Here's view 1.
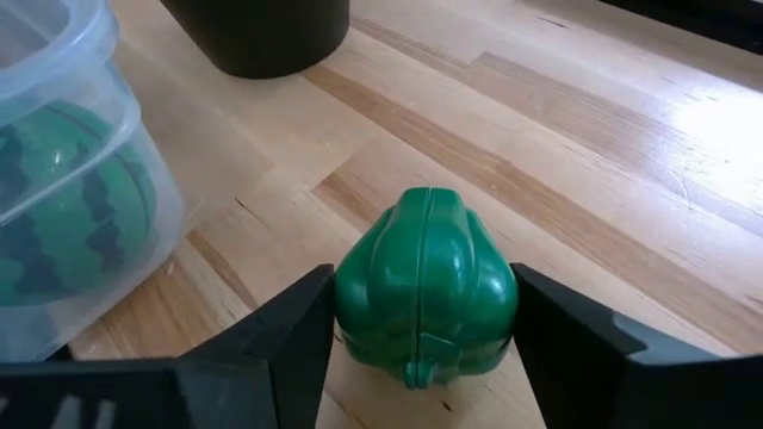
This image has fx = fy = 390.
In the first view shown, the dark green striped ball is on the left.
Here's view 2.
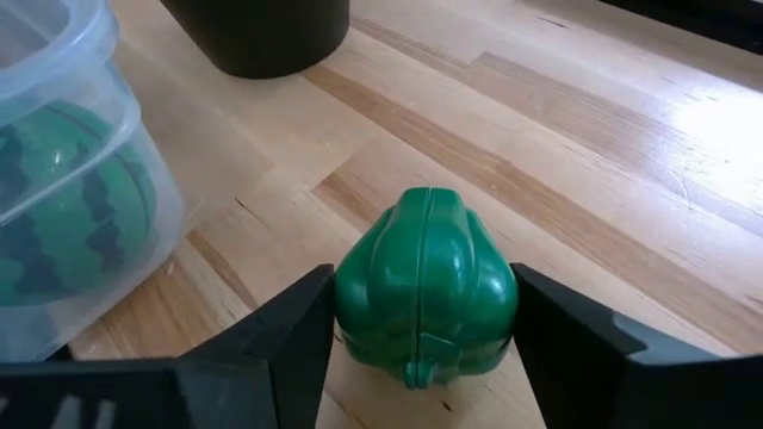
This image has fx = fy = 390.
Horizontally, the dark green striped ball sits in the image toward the left.
